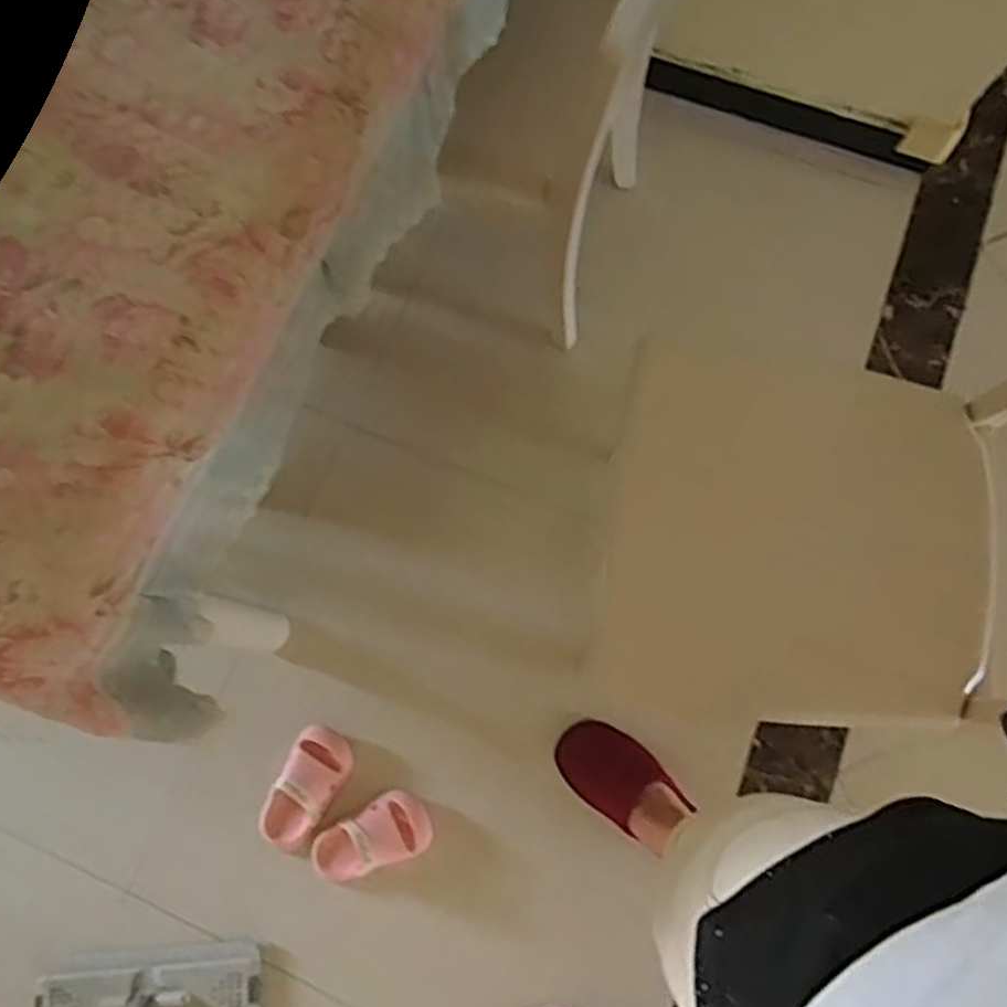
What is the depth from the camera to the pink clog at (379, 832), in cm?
117.4
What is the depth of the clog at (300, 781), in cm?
119.4
